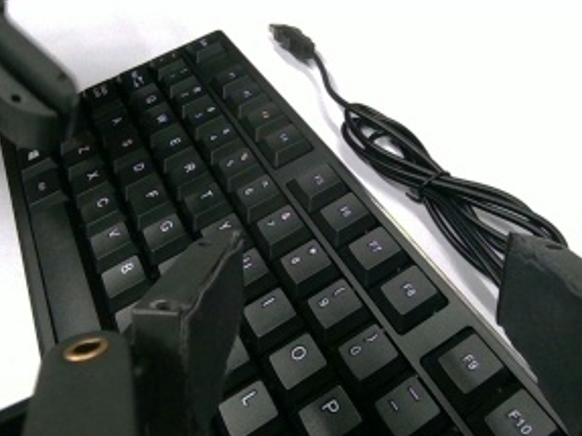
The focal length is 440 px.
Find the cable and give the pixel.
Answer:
(426, 187)

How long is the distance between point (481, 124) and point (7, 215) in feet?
0.754

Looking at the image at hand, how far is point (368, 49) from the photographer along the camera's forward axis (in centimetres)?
25.5

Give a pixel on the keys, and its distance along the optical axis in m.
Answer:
(205, 187), 0.181 m

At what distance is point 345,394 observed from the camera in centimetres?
12.2

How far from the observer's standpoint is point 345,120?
0.210 metres

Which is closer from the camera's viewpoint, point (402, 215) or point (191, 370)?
point (191, 370)

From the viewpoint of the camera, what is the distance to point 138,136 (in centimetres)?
21.1

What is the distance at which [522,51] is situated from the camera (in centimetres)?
23.0

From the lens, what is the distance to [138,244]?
0.175 meters

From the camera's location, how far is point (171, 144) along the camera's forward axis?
0.201m

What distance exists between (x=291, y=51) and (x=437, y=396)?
0.213 metres

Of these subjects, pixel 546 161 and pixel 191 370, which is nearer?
pixel 191 370

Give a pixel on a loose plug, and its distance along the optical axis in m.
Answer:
(291, 33), 0.261 m

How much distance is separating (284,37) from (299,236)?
0.502 ft

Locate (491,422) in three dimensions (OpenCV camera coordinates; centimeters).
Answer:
(5.3, 5.4, 11.0)

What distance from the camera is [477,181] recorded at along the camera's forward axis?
0.605 ft

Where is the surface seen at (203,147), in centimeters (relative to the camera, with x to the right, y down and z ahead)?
(-3.8, -3.1, 19.8)

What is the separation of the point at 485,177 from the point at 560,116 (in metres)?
0.054

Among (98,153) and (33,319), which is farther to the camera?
(98,153)
